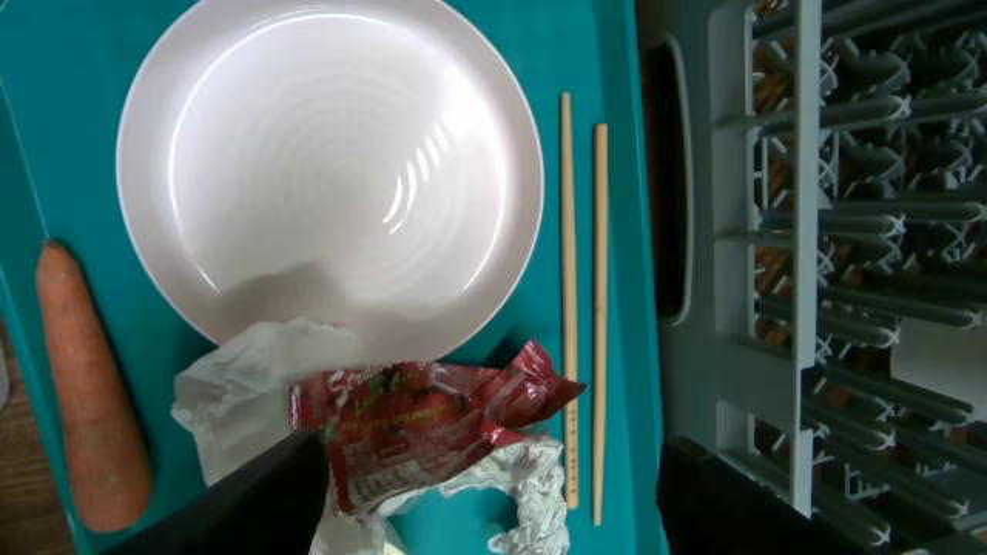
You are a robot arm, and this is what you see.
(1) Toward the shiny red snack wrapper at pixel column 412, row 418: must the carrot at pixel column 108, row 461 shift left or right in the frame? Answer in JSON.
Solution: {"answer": "right"}
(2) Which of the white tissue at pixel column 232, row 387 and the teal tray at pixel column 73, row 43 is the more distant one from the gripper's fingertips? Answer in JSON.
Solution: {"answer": "teal tray"}
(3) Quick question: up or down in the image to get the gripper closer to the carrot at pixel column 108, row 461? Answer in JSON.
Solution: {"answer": "down"}
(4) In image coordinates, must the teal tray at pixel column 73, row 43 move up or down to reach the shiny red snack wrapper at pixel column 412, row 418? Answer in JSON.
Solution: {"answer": "down"}
